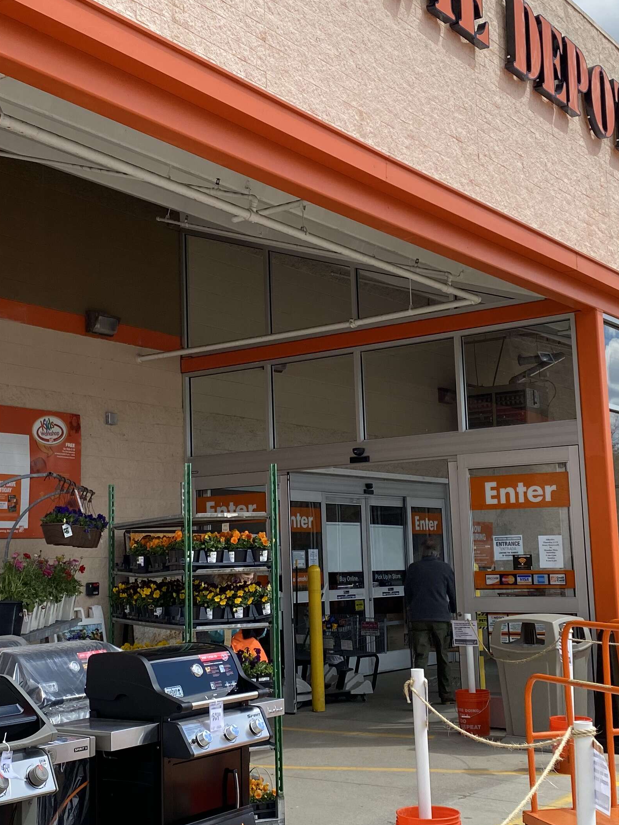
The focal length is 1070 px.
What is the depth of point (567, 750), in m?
6.29
